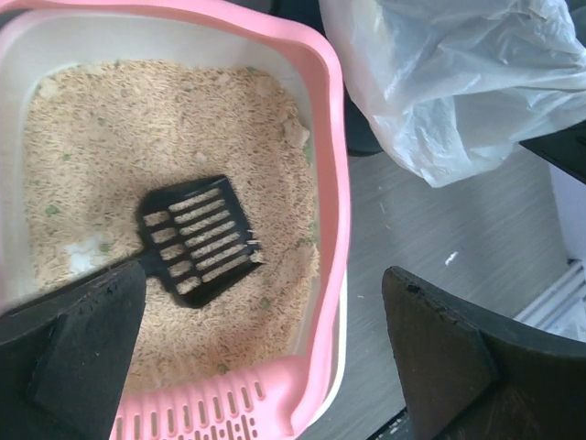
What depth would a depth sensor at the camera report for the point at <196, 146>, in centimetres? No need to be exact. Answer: 38 cm
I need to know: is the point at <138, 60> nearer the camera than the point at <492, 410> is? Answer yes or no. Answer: no
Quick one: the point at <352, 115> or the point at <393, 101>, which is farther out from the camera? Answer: the point at <352, 115>
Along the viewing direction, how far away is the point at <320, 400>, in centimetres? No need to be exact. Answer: 35 cm
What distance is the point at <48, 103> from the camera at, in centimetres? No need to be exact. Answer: 30 cm
